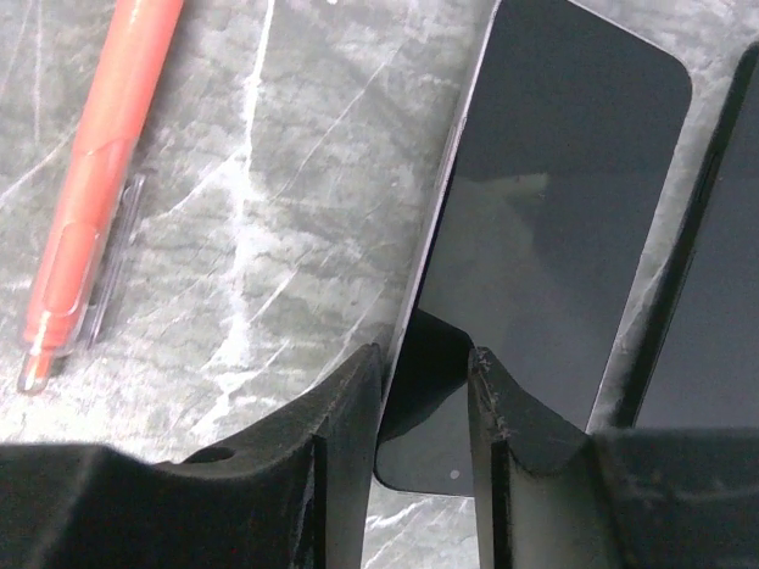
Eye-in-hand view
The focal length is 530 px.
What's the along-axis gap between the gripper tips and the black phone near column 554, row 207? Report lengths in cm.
The remaining forward travel before the fingers are even with the black phone near column 554, row 207 is 3.7 centimeters.
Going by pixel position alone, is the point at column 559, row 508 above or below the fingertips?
The point at column 559, row 508 appears below the fingertips in the shot.
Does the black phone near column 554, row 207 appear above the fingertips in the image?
Yes.
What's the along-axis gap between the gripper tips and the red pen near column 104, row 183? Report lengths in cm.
The remaining forward travel before the fingers are even with the red pen near column 104, row 183 is 1.2 centimeters.
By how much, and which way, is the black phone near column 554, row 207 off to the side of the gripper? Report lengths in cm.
Laterally, the black phone near column 554, row 207 lies away from the gripper tips by 3.8 centimeters right.
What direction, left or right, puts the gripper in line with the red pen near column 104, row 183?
To bring the tool in line with the red pen near column 104, row 183, nudge it left.
